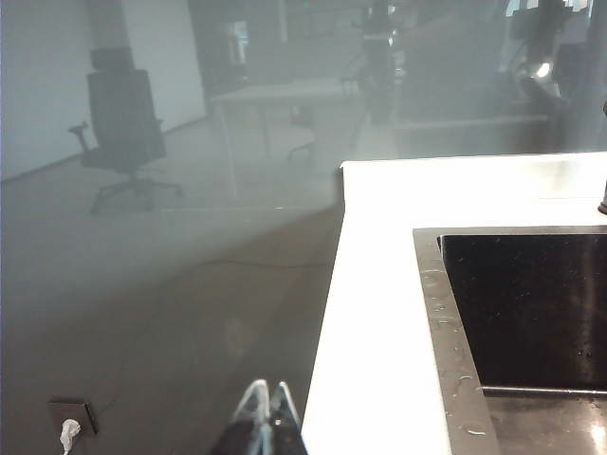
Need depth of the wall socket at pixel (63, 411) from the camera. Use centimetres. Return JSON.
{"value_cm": 92.0}
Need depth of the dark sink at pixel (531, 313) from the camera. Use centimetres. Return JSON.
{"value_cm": 50.5}
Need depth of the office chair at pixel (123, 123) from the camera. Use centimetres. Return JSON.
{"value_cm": 65.3}
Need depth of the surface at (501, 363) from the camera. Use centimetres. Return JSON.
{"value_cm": 53.6}
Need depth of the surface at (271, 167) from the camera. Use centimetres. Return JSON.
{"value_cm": 64.8}
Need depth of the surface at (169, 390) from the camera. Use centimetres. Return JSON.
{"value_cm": 85.4}
